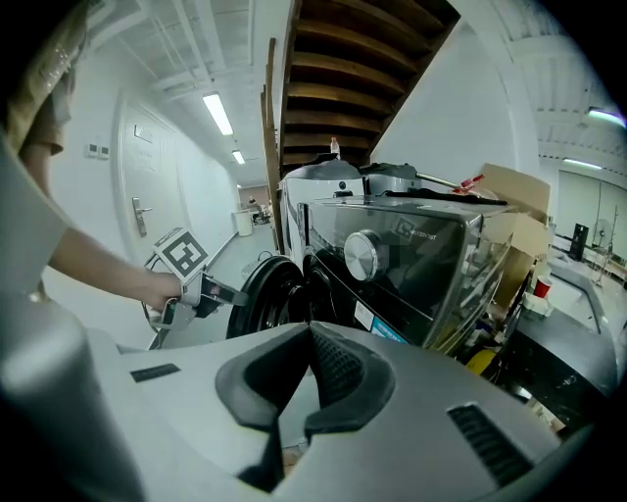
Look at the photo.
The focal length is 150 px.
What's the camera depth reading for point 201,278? Depth: 0.194 meters.
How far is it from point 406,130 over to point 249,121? It's about 2.654 meters.
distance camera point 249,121 It's 2.155 meters away.
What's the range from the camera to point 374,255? Depth: 0.155 meters.
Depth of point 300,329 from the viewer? Around 0.093 meters.
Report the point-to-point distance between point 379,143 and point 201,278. Close to 2.197 meters.
